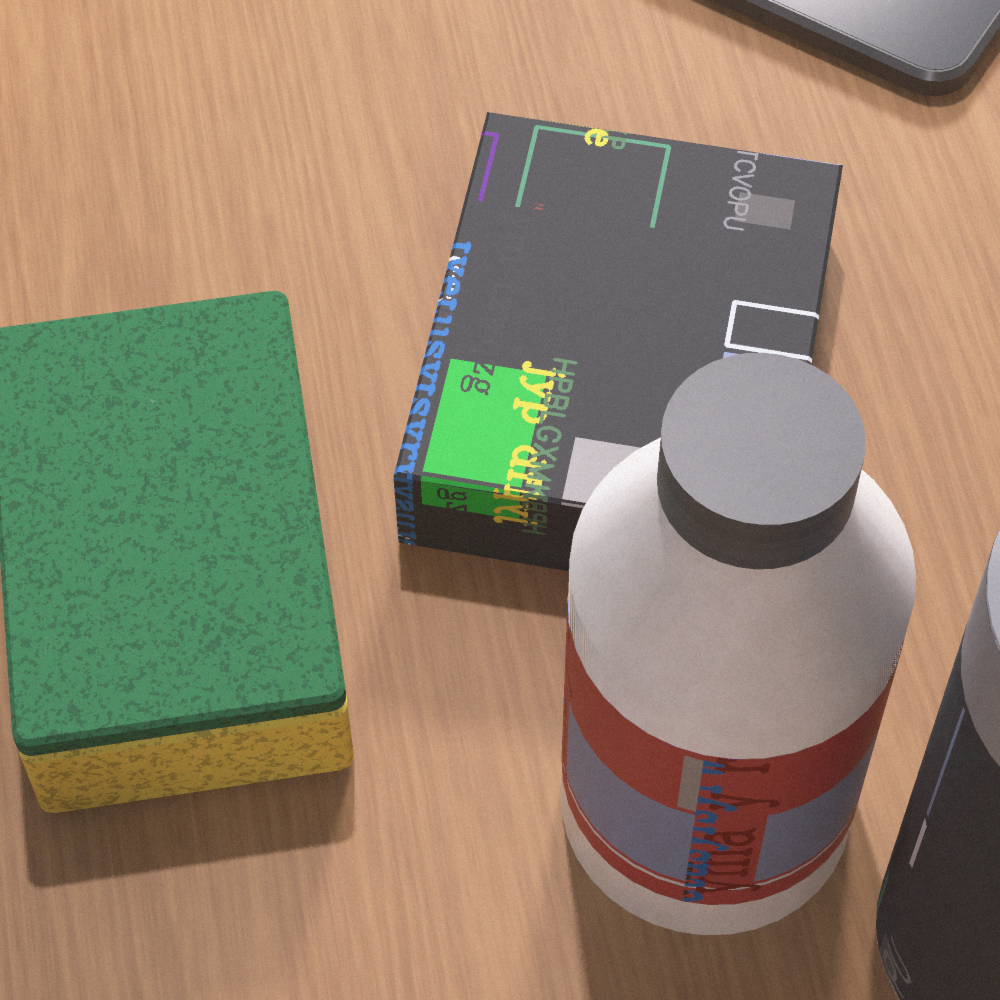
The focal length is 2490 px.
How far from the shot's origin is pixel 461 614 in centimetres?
49.6

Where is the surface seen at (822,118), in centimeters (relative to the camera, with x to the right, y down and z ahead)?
(7.3, -8.6, 56.1)

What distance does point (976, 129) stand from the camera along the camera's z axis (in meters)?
0.559

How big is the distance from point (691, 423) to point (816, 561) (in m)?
0.029

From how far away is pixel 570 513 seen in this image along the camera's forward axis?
48.1cm

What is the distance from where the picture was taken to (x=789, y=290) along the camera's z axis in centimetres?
50.3

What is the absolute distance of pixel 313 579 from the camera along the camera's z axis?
46.3 centimetres

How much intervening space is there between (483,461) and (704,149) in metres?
0.090

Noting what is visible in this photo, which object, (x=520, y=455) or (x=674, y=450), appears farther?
(x=520, y=455)

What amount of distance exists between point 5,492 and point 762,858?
15.9 cm

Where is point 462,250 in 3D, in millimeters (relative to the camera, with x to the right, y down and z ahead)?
(-8, -51, 509)

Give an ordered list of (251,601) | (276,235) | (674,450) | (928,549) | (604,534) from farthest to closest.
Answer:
(276,235), (928,549), (251,601), (604,534), (674,450)

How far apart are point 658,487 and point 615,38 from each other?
22.5cm

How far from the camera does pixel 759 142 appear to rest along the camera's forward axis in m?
0.558

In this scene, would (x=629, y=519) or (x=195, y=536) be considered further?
(x=195, y=536)

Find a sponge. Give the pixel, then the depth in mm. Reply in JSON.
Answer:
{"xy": [164, 555], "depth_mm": 466}

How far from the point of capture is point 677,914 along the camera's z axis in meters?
0.454

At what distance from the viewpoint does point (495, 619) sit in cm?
49.5
